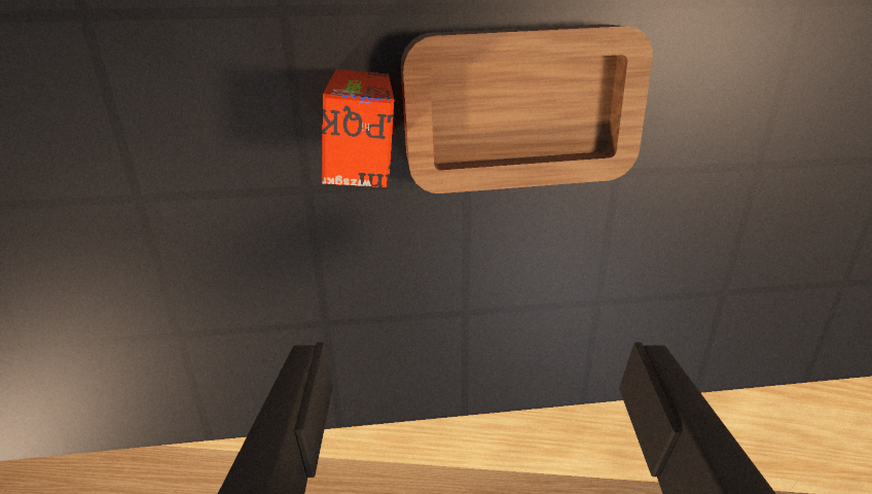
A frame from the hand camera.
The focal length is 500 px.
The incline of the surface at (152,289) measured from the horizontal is 0°.
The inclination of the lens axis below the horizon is 63°.
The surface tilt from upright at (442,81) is 90°.
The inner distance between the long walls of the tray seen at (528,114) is 34 mm.
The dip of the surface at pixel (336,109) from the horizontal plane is 0°.
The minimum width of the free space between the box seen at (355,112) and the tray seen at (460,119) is 4 mm.
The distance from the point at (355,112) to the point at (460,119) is 56 mm.
